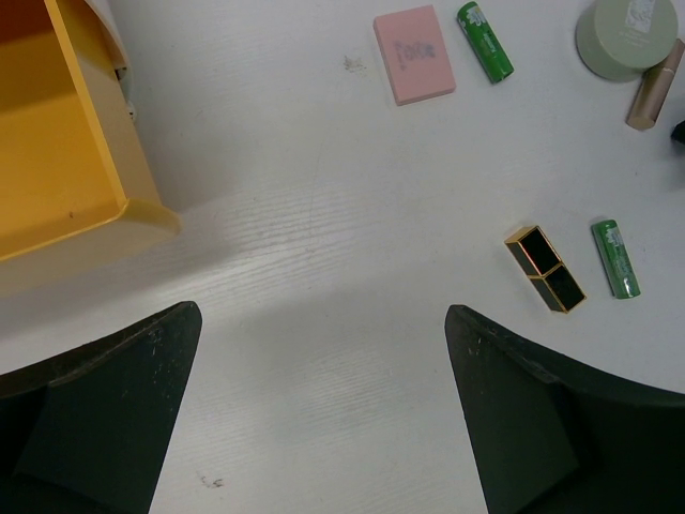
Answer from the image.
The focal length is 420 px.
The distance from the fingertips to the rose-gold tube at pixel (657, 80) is 15 in.
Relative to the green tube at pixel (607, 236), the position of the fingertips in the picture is lower.
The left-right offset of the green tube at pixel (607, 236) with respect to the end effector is 9 in right.
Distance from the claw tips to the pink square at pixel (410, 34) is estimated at 12 in.
